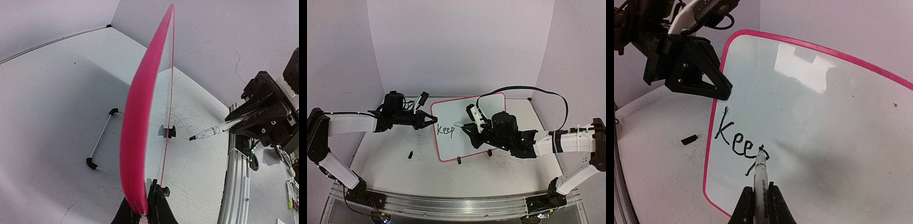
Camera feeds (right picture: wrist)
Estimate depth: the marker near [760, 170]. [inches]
The camera is 4.4 in from the marker near [760, 170].
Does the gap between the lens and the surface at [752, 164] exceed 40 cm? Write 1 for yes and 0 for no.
0
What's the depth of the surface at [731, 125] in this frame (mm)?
Roughly 188 mm.
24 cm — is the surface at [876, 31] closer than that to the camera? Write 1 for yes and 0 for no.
0
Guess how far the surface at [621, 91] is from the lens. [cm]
Estimated at 45.5 cm.
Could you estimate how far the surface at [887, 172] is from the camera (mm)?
That's 118 mm.
